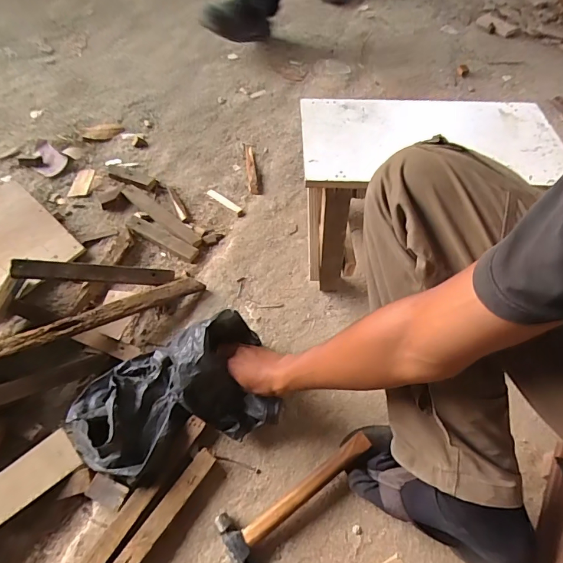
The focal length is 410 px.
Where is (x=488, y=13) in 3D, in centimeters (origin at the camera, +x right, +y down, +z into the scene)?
(73.0, -94.4, 144.0)

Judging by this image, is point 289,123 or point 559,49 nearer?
point 289,123

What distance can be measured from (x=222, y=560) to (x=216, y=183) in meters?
0.750

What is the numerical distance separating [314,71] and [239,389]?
40.28 inches

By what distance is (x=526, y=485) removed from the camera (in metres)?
0.621

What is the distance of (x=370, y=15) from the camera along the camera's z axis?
1.423 metres

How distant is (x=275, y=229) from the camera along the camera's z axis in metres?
0.892

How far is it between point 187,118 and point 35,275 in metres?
0.617

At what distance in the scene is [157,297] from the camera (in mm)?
749

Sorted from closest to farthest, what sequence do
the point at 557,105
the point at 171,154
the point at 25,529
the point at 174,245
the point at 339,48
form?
the point at 25,529 < the point at 174,245 < the point at 171,154 < the point at 557,105 < the point at 339,48

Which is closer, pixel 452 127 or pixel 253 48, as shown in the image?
pixel 452 127

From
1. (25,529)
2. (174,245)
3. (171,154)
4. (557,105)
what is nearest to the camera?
(25,529)

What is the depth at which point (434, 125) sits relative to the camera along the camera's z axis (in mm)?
688

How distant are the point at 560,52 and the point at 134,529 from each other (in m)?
1.656

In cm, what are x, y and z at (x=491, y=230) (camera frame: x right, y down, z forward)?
(19.6, -4.8, 38.2)

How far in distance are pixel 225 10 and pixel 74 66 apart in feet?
1.633

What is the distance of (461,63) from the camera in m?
1.256

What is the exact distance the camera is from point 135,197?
36.21 inches

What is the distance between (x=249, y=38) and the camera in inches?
52.16

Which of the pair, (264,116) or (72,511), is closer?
(72,511)

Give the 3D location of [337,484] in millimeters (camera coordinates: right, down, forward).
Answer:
(84, 306, 615)

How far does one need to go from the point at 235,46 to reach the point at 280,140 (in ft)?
1.367

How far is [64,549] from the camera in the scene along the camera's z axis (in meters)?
0.576
